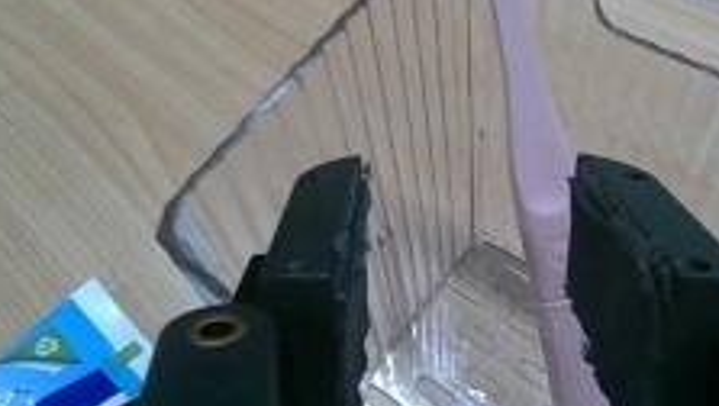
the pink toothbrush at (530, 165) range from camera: 11.6 centimeters
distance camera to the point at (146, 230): 23.6 centimeters
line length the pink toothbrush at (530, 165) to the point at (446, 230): 7.8 centimeters
